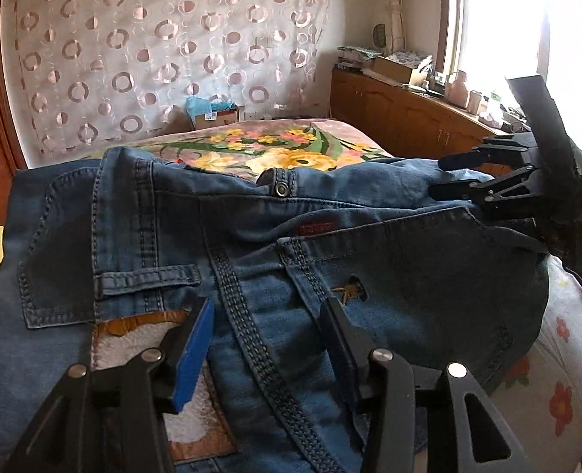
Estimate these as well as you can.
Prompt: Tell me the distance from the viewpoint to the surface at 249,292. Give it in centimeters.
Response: Around 12.5 centimeters.

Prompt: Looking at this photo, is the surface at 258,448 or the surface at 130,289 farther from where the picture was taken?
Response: The surface at 130,289 is further away.

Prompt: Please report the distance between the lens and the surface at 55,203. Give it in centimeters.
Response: I'd estimate 14.9 centimeters.

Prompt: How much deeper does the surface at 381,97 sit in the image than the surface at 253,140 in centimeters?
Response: Something like 46.6 centimeters.

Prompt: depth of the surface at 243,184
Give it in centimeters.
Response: 15.0 centimeters or so.

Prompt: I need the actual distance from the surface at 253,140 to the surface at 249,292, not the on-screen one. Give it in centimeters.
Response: Somewhere around 104.2 centimeters.

